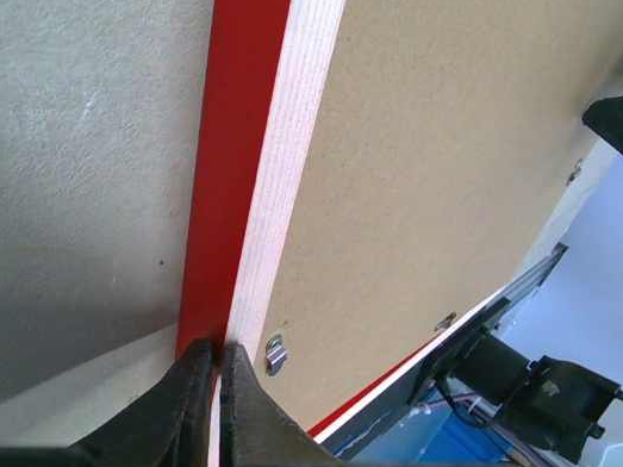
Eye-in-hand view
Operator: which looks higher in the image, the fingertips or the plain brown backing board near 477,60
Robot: In the image, the plain brown backing board near 477,60 appears higher than the fingertips.
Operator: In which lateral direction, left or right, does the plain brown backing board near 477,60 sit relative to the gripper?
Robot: My answer: right.
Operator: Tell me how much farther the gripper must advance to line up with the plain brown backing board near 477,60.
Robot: About 3.9 in along the axis.
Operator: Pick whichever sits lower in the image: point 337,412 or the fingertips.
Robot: Point 337,412 is lower in the image.
